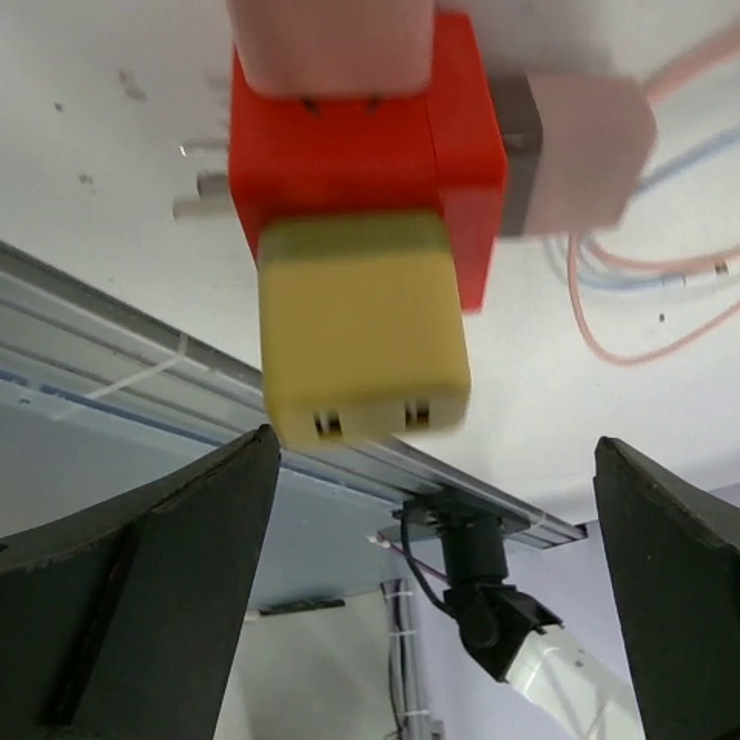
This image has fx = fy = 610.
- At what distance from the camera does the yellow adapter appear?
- roughly 11.8 centimeters
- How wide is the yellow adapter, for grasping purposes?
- roughly 3.9 centimeters
